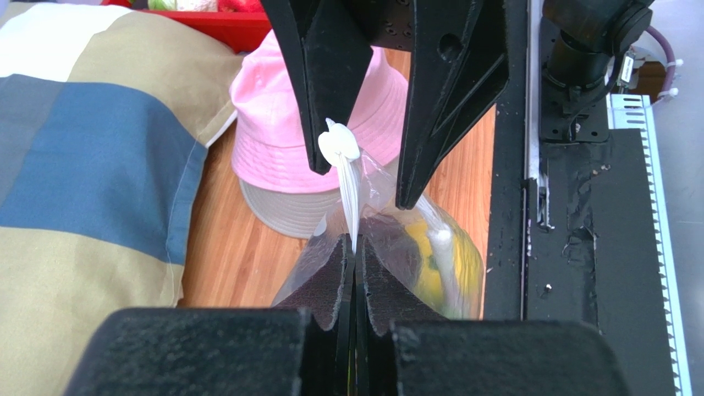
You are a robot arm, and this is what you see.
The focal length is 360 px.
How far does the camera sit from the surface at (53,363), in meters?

0.280 meters

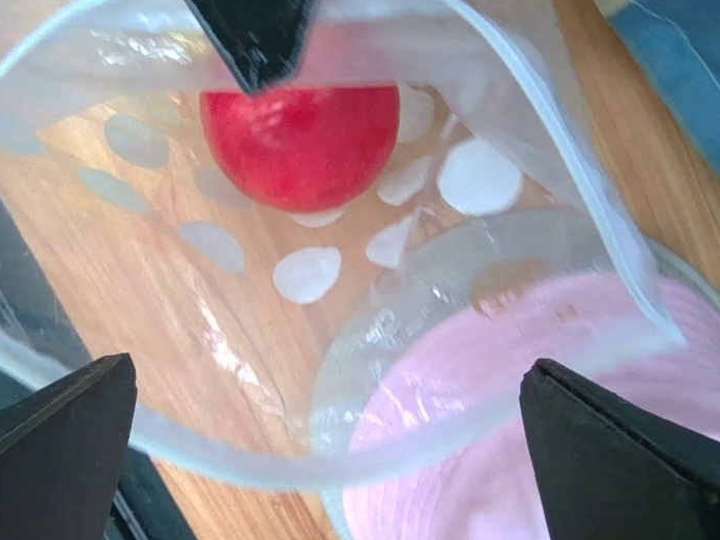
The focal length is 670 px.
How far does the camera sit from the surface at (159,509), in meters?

0.392 meters

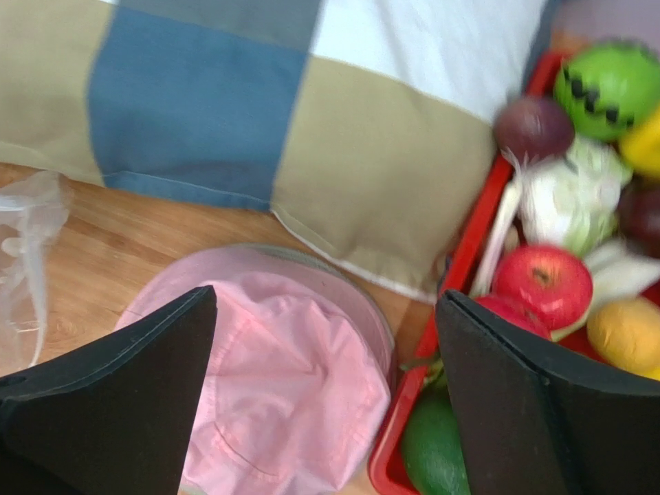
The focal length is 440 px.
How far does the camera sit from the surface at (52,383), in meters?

0.071 meters

